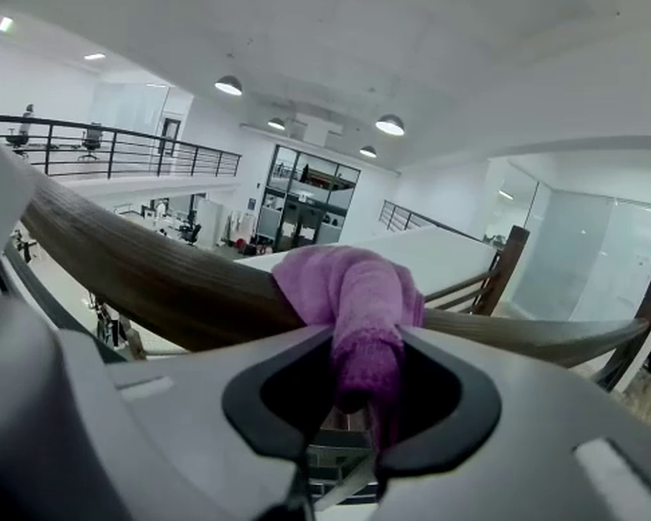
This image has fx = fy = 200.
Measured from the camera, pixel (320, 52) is 2.68 metres away.
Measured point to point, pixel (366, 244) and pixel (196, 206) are 9.12 metres apart.
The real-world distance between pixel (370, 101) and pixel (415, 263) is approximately 4.46 metres.
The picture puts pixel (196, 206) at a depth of 8.19 metres.
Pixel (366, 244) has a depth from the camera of 1.66 metres.
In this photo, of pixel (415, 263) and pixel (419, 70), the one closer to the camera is pixel (415, 263).
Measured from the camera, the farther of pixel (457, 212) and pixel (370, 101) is pixel (370, 101).
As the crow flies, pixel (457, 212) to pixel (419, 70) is 2.63 metres.
